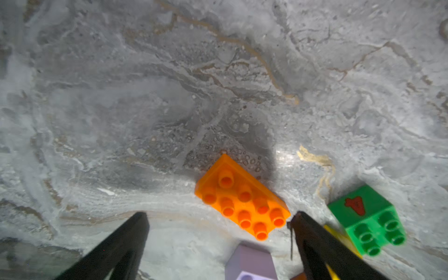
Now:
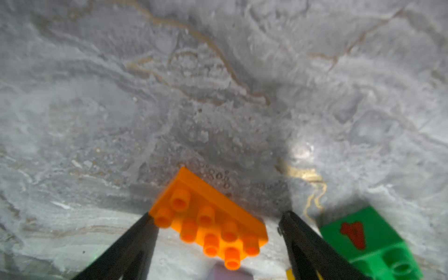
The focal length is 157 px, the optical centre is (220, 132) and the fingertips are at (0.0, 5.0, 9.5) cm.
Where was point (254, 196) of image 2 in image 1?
[279, 178]
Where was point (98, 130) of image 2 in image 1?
[157, 122]
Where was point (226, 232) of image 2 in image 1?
[259, 206]
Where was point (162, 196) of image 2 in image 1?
[208, 177]
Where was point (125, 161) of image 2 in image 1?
[175, 149]
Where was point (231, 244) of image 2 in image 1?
[262, 216]
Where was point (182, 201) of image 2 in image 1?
[229, 178]
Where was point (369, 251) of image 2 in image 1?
[367, 216]
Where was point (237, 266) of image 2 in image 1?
[265, 238]
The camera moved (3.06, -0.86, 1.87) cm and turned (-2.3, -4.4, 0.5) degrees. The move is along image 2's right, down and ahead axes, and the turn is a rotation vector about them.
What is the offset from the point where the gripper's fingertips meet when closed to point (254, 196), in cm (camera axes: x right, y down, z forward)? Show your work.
Same point in image 1: (279, 178)
Lens distortion: small
With the camera's turn undone = (279, 178) rotated by (2.3, 4.4, -0.5) degrees = (293, 172)
Disparity in x = 293 - 254 = 39 px
Pixels from centre = 293 - 220 = 73 px
Depth = (focal length × move right - pixels from centre × move ahead) / disparity = (157 × 3.06 - 73 × 1.87) / 39 = (480.42 - 136.51) / 39 = 343.91 / 39 = 8.8 cm
Right of the camera ≈ 1.9 cm
Down from the camera ≈ 3.4 cm
From the fingertips = (right, down, depth) - fingertips = (1.9, 3.4, 8.8) - (0.0, 5.0, 9.5) = (1.9, -1.6, -0.7) cm
Would closing now pinch that exact spot? no
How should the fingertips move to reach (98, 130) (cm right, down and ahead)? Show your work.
Same point in image 1: (157, 122)
Lens distortion: small
With the camera's turn undone = (157, 122) rotated by (2.3, 4.4, -0.5) degrees = (170, 116)
Disparity in x = 170 - 98 = 72 px
Pixels from centre = 170 - 220 = -50 px
Depth = (focal length × move right - pixels from centre × move ahead) / disparity = (157 × 3.06 - (-50) × 1.87) / 72 = (480.42 - (-93.5)) / 72 = 573.92 / 72 = 8.0 cm
Right of the camera = (x - centre x) × depth / focal length = (98 - 220) × 8.0 / 157 = -6.2 cm
Down from the camera = (y - centre y) × depth / focal length = (130 - 132) × 8.0 / 157 = -0.1 cm
From the fingertips = (right, down, depth) - fingertips = (-6.2, -0.1, 8.0) - (0.0, 5.0, 9.5) = (-6.2, -5.1, -1.5) cm
Would closing now pinch that exact spot? no
